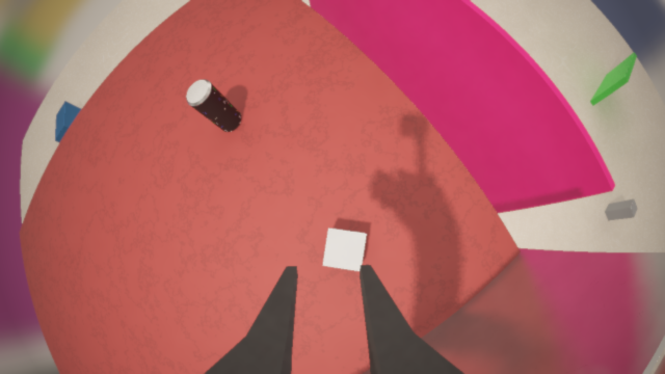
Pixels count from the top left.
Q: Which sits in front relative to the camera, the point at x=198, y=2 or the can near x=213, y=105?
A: can near x=213, y=105
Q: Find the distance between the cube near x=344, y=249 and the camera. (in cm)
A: 37.1
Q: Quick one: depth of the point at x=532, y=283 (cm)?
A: 27.9
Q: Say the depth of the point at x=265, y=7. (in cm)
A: 55.3
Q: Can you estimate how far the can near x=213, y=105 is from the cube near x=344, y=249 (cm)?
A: 32.4
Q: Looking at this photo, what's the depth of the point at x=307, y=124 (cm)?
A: 47.5
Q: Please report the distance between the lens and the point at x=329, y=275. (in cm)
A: 42.2
